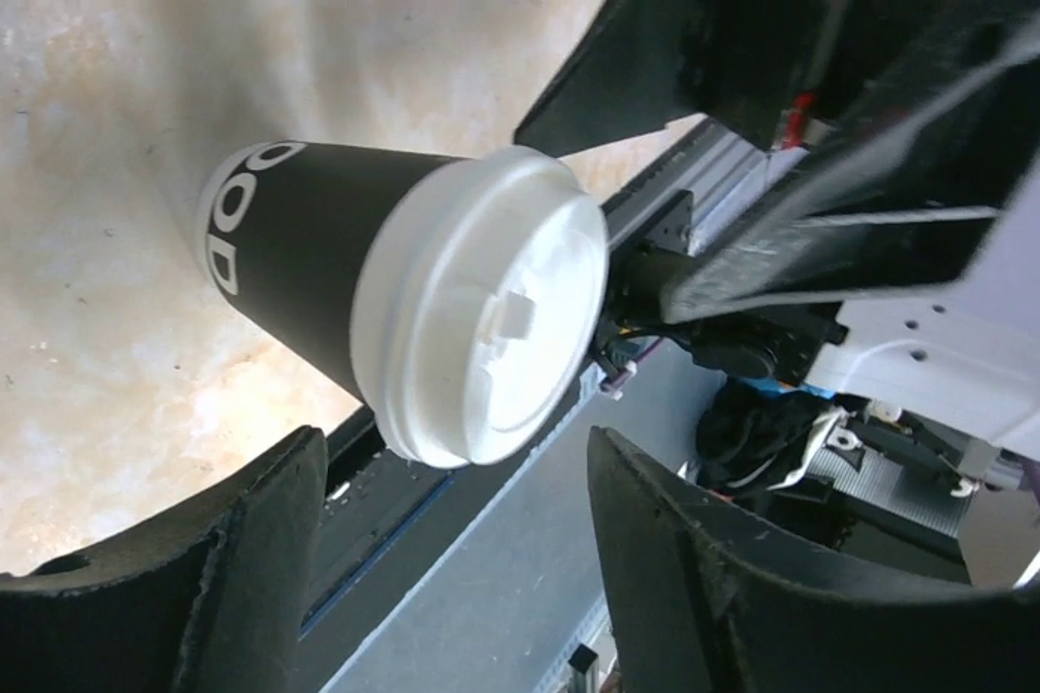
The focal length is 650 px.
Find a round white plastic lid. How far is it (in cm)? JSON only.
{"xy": [482, 283], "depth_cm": 14.2}
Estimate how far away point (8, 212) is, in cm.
17.4
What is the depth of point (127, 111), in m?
0.188
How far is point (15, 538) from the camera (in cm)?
20.7
